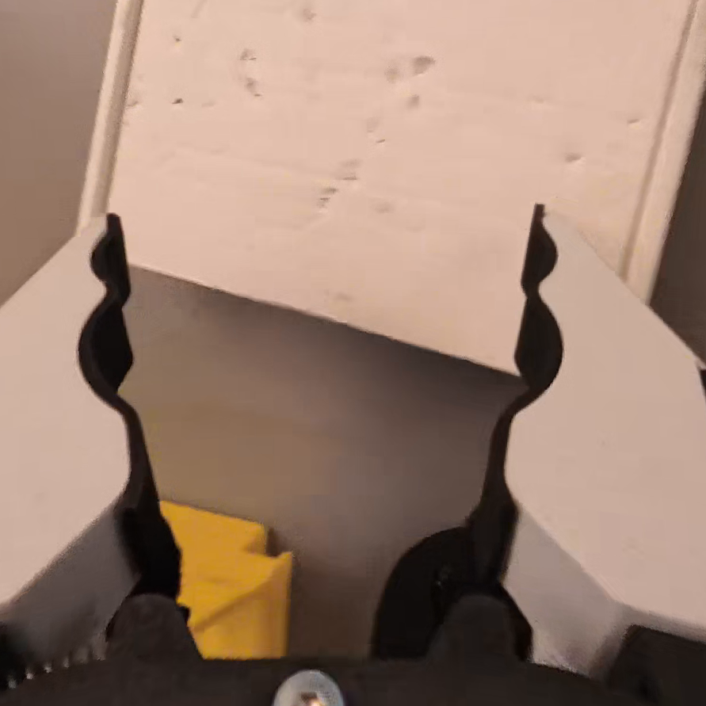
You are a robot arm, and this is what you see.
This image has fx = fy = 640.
**Of the two, the spot at pixel (273, 491) and the spot at pixel (640, 541), which one is farther back?**
the spot at pixel (273, 491)

**Of the two, the spot at pixel (524, 233) and the spot at pixel (544, 591), which one is farther back?**
the spot at pixel (524, 233)

**Of the two, the spot at pixel (402, 640) and the spot at pixel (380, 681), which one is farther back?**
the spot at pixel (402, 640)

